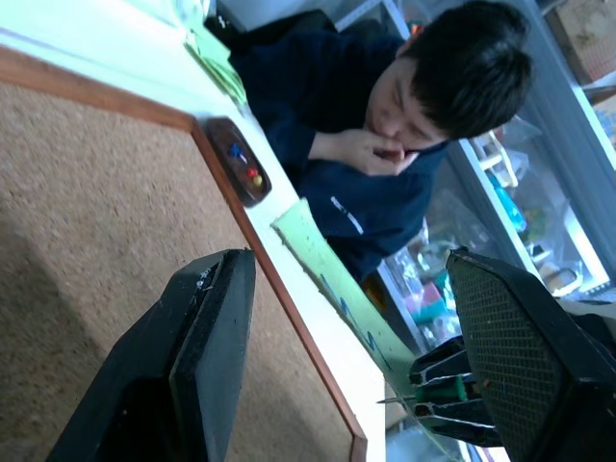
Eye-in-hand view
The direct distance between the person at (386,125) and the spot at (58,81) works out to 51.7 centimetres.
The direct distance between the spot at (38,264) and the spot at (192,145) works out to 18.7 centimetres.
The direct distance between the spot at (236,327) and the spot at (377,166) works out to 61.0 centimetres.
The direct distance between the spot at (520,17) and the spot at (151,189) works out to 54.4 centimetres.
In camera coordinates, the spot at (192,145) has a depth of 29.7 centimetres.
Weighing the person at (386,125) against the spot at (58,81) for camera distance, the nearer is the spot at (58,81).
